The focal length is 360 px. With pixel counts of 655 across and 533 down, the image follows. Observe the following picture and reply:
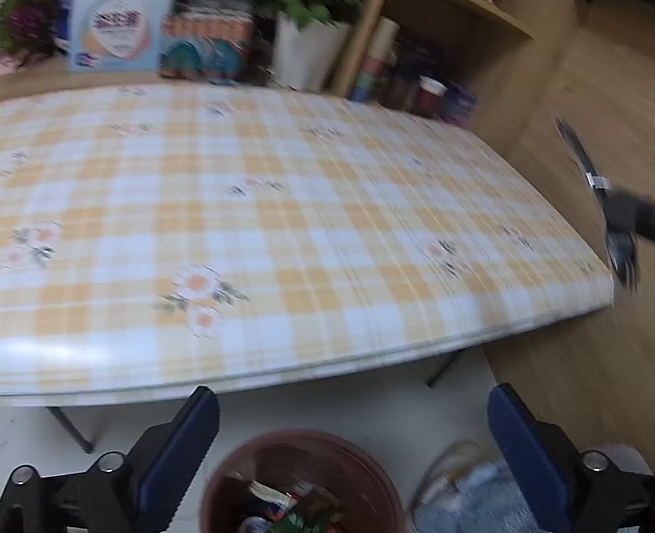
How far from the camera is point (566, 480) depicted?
0.059 metres

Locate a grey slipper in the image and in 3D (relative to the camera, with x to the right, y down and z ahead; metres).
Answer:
(449, 462), at (0.255, 0.416, 0.649)

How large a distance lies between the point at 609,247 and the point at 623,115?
0.766m

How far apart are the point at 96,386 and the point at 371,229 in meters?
0.319

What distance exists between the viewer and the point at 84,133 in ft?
1.315

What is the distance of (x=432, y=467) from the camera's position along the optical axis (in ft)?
2.277

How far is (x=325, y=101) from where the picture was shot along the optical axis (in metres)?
0.700

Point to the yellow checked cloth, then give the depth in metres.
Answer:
(214,225), 0.338 metres

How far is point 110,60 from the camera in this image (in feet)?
2.164

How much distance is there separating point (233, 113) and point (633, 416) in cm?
96.6

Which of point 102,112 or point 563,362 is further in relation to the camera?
point 563,362

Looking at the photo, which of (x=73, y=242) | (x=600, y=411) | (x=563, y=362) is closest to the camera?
(x=73, y=242)

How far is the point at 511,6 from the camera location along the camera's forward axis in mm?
726

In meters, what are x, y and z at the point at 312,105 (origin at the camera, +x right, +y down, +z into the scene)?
(-0.032, -0.319, 0.661)

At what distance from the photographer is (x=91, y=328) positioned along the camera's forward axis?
224 millimetres

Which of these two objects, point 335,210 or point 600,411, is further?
point 600,411

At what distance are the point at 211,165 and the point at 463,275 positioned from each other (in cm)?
32.8

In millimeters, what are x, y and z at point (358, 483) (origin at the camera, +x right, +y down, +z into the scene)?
(42, 322, 465)

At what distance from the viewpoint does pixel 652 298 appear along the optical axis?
0.495 m

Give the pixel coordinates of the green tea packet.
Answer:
(304, 525)
